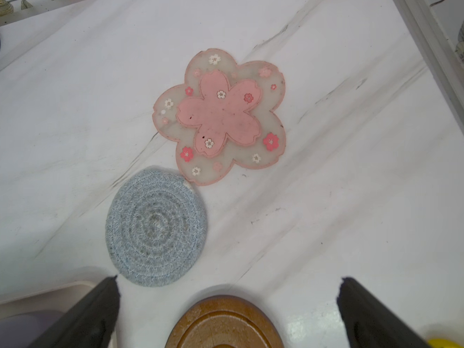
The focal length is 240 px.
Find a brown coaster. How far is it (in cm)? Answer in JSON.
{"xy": [223, 344], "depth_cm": 20.2}
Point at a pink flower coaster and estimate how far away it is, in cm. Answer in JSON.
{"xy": [213, 113], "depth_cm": 26.5}
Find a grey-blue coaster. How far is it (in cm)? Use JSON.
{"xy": [155, 224], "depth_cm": 24.0}
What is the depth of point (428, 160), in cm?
22.6
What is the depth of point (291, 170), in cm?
23.9
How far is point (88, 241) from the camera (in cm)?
24.7
